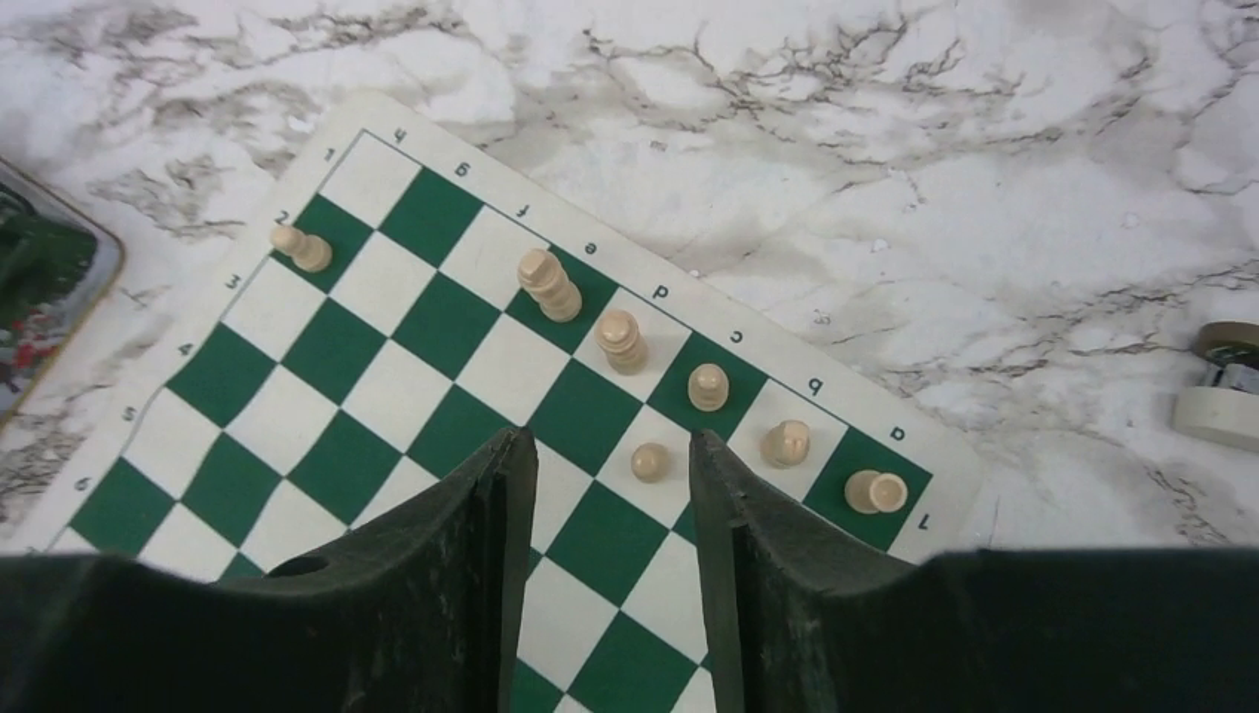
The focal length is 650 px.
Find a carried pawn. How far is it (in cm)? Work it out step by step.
Location: (303, 245)
Endpoints: (271, 233), (329, 262)
Apparent size = sqrt((329 - 271)**2 + (262 - 233)**2) = 65 px
Real size ~ 2.7 cm
Depth = focal length * real size / apparent size = 650 * 2.7 / 65 = 27.0 cm
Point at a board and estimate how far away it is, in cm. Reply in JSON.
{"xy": [330, 382], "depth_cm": 28.4}
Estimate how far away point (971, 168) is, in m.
0.276
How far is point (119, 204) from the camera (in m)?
0.314
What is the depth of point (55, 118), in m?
0.327
